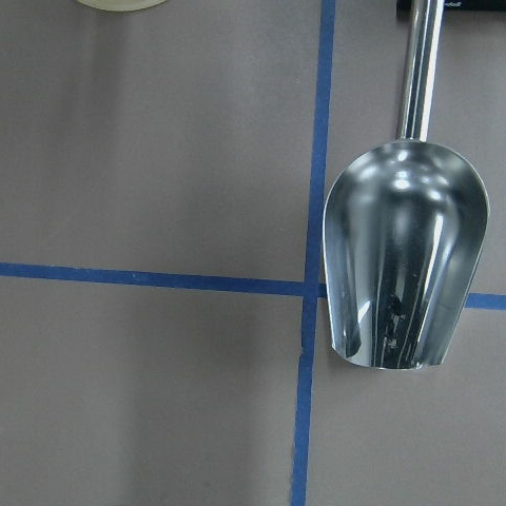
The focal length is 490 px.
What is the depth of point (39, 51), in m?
0.38
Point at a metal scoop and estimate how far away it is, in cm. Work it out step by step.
Pixel: (406, 215)
Opposite edges: (343, 170), (487, 200)
Apparent span = √((487 - 343)² + (200 - 170)²) = 147 px
Real span ≈ 8.9 cm
Depth = focal length · real span / apparent span = 490 · 8.9 / 147 = 29.7 cm
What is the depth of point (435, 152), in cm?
30.1
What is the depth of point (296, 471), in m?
0.33
